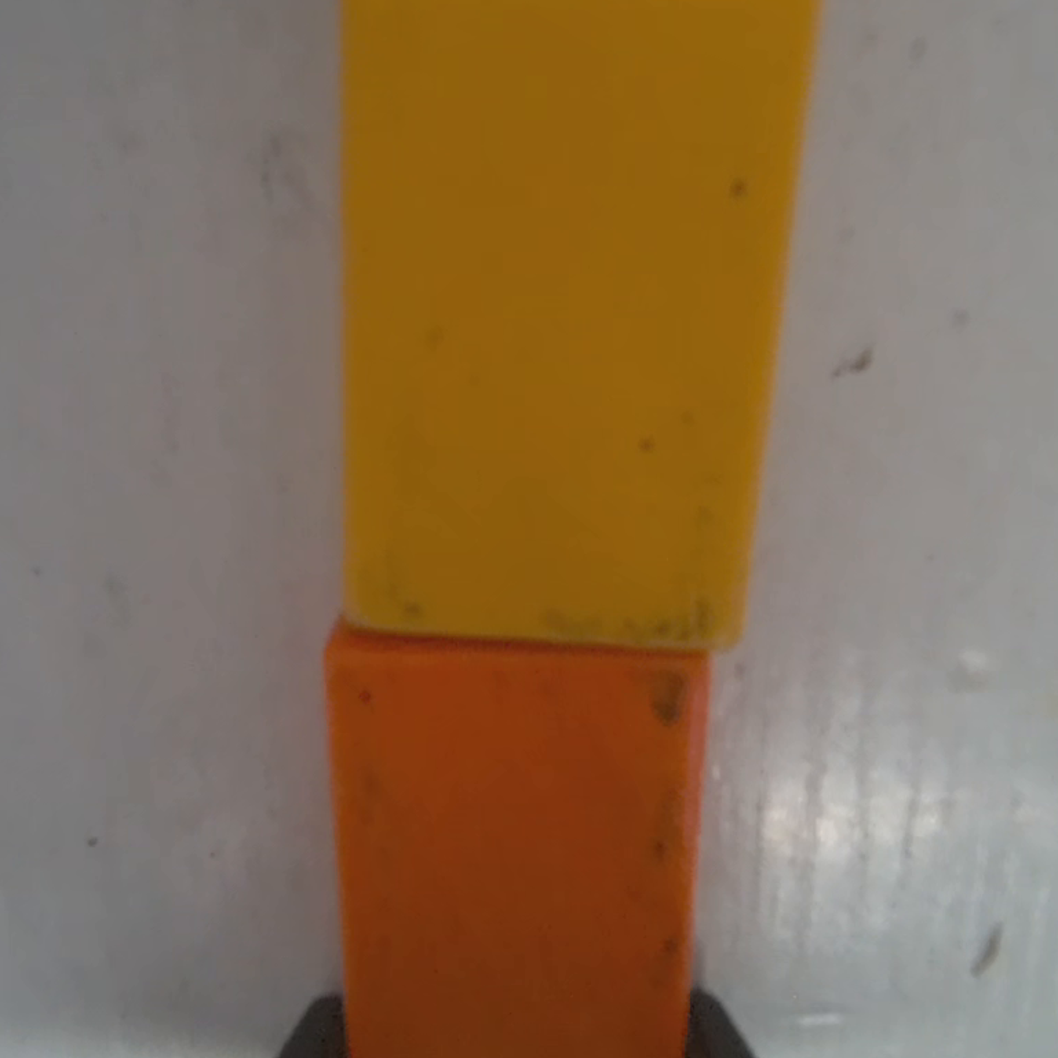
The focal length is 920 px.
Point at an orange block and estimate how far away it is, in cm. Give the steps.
Position in the image: (517, 763)
Edges: (344, 944), (690, 965)
Span in the image = sqrt((690 - 344)^2 + (965 - 944)^2) = 347 px
Actual span: about 2.8 cm
Distance from the camera = focal length * actual span / span in the image = 920 * 2.8 / 347 = 7.4 cm
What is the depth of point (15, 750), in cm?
8.4
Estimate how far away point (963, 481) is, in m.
0.075
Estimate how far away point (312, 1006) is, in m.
0.091
